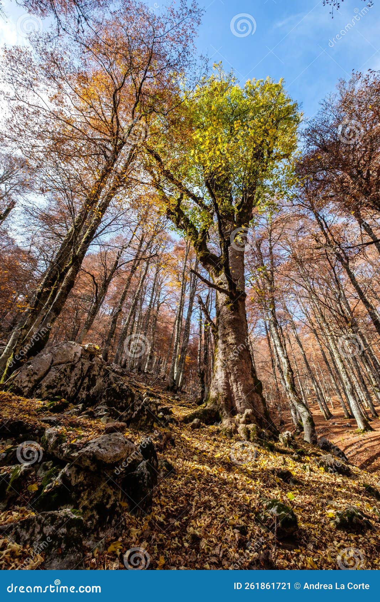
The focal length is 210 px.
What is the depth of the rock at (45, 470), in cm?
306.2
